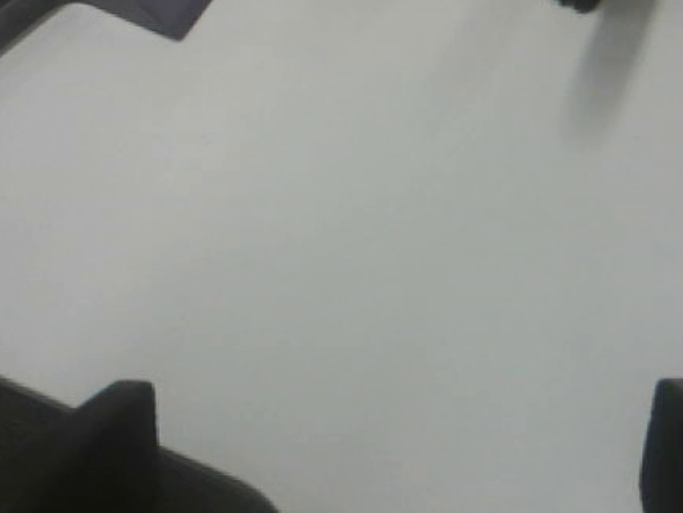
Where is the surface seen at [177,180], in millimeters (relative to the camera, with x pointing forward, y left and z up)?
(432, 89, 41)

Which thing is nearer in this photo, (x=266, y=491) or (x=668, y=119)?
(x=266, y=491)

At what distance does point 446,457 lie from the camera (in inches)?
13.59

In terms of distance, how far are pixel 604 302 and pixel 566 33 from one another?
19.6cm

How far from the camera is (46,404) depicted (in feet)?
1.249

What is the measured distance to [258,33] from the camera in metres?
0.493

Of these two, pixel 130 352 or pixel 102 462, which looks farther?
pixel 130 352

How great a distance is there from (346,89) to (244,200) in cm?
9.8

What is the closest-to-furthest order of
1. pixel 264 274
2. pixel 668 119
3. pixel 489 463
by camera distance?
pixel 489 463 → pixel 264 274 → pixel 668 119

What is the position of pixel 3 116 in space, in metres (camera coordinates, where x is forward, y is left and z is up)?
(0.458, 0.189, 0.079)

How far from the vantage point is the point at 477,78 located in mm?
468

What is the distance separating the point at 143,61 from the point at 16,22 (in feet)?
0.257

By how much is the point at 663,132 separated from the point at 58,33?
1.208 feet

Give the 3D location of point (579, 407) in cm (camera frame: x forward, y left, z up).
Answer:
(35.5, -10.9, -6.9)

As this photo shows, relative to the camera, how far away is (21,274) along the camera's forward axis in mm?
404

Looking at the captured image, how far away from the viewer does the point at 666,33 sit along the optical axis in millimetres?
484

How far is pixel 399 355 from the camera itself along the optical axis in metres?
0.372

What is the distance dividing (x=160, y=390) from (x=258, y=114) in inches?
6.73

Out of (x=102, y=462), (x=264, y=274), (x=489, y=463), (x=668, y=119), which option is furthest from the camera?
(x=668, y=119)

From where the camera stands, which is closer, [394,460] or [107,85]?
[394,460]

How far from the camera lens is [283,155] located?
1.443ft

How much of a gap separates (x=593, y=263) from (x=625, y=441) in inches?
3.68

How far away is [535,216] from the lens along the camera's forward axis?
412 mm
